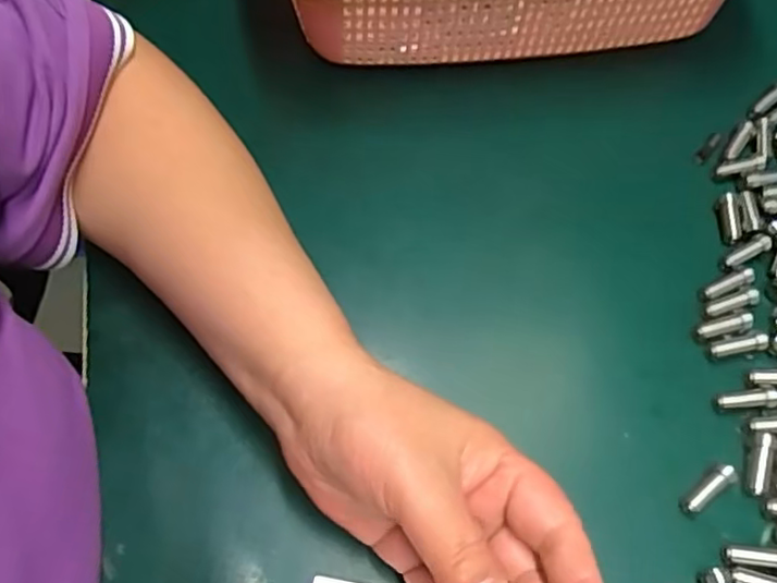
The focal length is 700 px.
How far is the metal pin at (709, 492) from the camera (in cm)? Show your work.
Endpoints: (683, 511), (733, 466)
Physical size ≈ 2.9 cm
Size in pixels = √((733 - 683)² + (511 - 466)²) = 67 px
Depth = focal length × physical size / size in pixels = 700 × 2.9 / 67 = 30.3 cm
